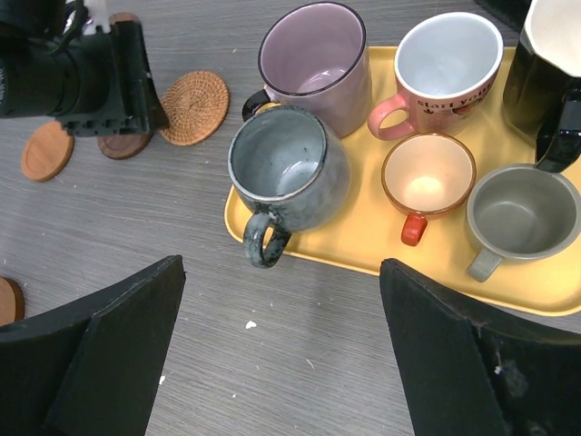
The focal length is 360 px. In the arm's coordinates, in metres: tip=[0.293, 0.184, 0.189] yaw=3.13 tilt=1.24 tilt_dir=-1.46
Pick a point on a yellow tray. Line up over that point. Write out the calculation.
Yellow tray: pixel (361, 236)
Where the gripper would land: (350, 307)
Gap right in the picture ≈ 0.014 m
Gap up in the picture ≈ 0.060 m
Picture right, in the arm's axes = (cos(yaw), sin(yaw)) = (cos(3.13), sin(3.13)) = (-1.000, 0.012)
Picture up, in the arm's axes = (-sin(yaw), cos(yaw)) = (-0.012, -1.000)
Move = gap right * picture right + gap up * picture up = 0.014 * (-1.000, 0.012) + 0.060 * (-0.012, -1.000) = (-0.015, -0.060) m
New position = tip + move = (0.293, 0.184) + (-0.015, -0.060) = (0.278, 0.124) m
Distance to move = sqrt((-0.015)^2 + (-0.060)^2) = 0.062 m
Already lined up (within 0.02 m)? 0.062 >= 0.02, so no
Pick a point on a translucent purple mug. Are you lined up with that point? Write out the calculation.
Translucent purple mug: pixel (313, 54)
Where the gripper would land: (350, 307)
Gap right in the picture ≈ -0.013 m
Gap up in the picture ≈ 0.229 m
Picture right, in the arm's axes = (cos(yaw), sin(yaw)) = (cos(3.13), sin(3.13)) = (-1.000, 0.012)
Picture up, in the arm's axes = (-sin(yaw), cos(yaw)) = (-0.012, -1.000)
Move = gap right * picture right + gap up * picture up = -0.013 * (-1.000, 0.012) + 0.229 * (-0.012, -1.000) = (0.010, -0.229) m
New position = tip + move = (0.293, 0.184) + (0.010, -0.229) = (0.303, -0.045) m
Distance to move = sqrt(0.010^2 + (-0.229)^2) = 0.229 m
Lined up (within 0.02 m)? 0.229 >= 0.02, so no
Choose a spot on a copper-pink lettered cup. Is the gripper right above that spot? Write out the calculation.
Copper-pink lettered cup: pixel (448, 58)
Where the gripper would land: (350, 307)
Gap right in the picture ≈ 0.099 m
Gap up in the picture ≈ 0.181 m
Picture right, in the arm's axes = (cos(yaw), sin(yaw)) = (cos(3.13), sin(3.13)) = (-1.000, 0.012)
Picture up, in the arm's axes = (-sin(yaw), cos(yaw)) = (-0.012, -1.000)
Move = gap right * picture right + gap up * picture up = 0.099 * (-1.000, 0.012) + 0.181 * (-0.012, -1.000) = (-0.101, -0.180) m
New position = tip + move = (0.293, 0.184) + (-0.101, -0.180) = (0.192, 0.004) m
Distance to move = sqrt((-0.101)^2 + (-0.180)^2) = 0.206 m
Lined up (within 0.02 m)? 0.206 >= 0.02, so no
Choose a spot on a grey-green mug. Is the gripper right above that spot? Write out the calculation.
Grey-green mug: pixel (289, 170)
Where the gripper would land: (350, 307)
Gap right in the picture ≈ -0.050 m
Gap up in the picture ≈ 0.130 m
Picture right, in the arm's axes = (cos(yaw), sin(yaw)) = (cos(3.13), sin(3.13)) = (-1.000, 0.012)
Picture up, in the arm's axes = (-sin(yaw), cos(yaw)) = (-0.012, -1.000)
Move = gap right * picture right + gap up * picture up = -0.050 * (-1.000, 0.012) + 0.130 * (-0.012, -1.000) = (0.048, -0.131) m
New position = tip + move = (0.293, 0.184) + (0.048, -0.131) = (0.341, 0.053) m
Distance to move = sqrt(0.048^2 + (-0.131)^2) = 0.140 m
Lined up (within 0.02 m)? 0.140 >= 0.02, so no
